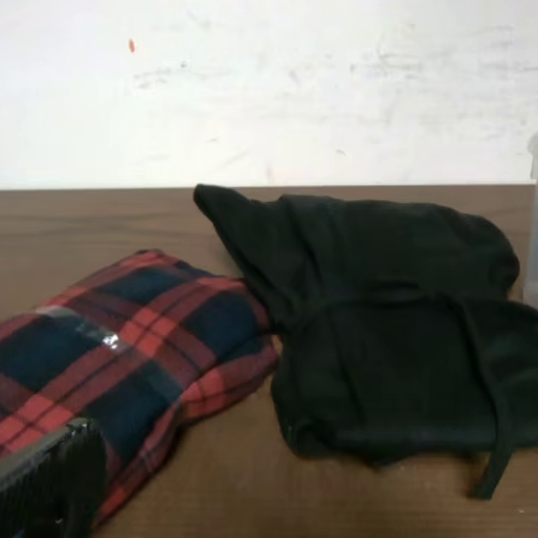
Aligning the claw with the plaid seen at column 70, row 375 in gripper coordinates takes 13.9 cm left and 9.4 cm down.
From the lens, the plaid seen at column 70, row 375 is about 26.1 cm away.
